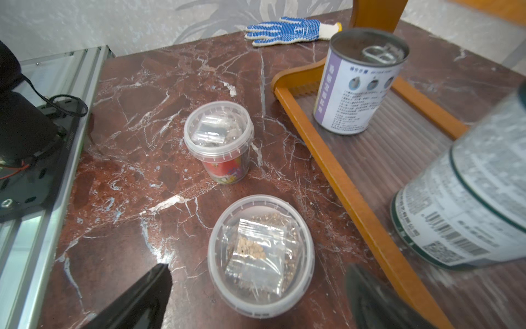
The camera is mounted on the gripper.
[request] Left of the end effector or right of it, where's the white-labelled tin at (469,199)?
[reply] Right.
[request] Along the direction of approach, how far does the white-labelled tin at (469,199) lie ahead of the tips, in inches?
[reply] About 1.1 in.
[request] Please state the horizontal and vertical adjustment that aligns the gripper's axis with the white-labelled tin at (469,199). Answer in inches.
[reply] Right 4.9 in and up 0.9 in.
